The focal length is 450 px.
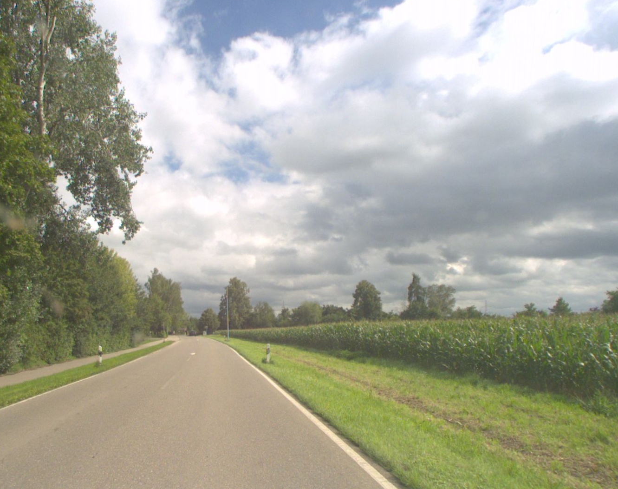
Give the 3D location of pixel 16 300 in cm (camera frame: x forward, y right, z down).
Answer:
(1832, -1340, 232)

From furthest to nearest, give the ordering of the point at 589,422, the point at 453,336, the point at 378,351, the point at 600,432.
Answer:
the point at 378,351, the point at 453,336, the point at 589,422, the point at 600,432

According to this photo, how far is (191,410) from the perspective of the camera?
7879 millimetres

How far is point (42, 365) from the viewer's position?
2252cm

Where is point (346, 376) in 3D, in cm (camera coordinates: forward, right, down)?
(1630, 126, 466)

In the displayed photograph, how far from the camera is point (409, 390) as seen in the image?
1233cm

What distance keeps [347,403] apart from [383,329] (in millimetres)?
15654

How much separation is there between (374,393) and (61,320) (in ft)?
74.4

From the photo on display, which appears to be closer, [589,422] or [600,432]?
[600,432]

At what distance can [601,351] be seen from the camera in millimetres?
11621

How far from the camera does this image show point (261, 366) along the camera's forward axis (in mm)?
17777

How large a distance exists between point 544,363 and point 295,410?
764 cm

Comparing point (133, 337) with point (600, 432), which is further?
point (133, 337)

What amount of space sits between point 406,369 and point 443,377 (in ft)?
7.50

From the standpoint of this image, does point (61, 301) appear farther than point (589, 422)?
Yes

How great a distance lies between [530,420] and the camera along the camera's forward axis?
8.67 metres

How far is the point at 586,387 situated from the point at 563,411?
374 centimetres

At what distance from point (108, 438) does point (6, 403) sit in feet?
15.6

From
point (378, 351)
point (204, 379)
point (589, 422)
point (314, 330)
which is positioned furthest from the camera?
point (314, 330)

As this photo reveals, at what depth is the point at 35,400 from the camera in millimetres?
9025

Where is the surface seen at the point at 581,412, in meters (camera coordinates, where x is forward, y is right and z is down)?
(9.59, 5.13, 3.27)

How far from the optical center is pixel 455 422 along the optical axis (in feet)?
28.6

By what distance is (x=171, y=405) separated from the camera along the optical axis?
836cm
